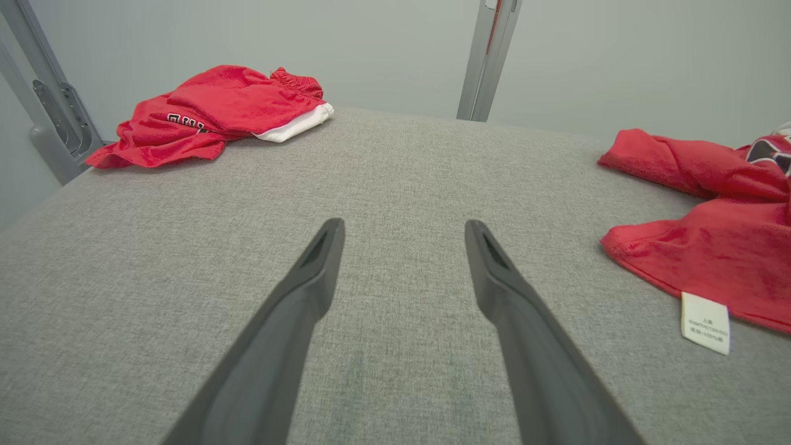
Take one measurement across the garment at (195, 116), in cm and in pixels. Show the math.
True span ~ 23.4 cm
Edges: (119, 136), (320, 86)
Span in the image = sqrt((320 - 119)**2 + (136 - 86)**2) = 207 px
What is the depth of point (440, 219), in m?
0.223
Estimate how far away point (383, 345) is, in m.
0.153
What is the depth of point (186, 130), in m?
0.270
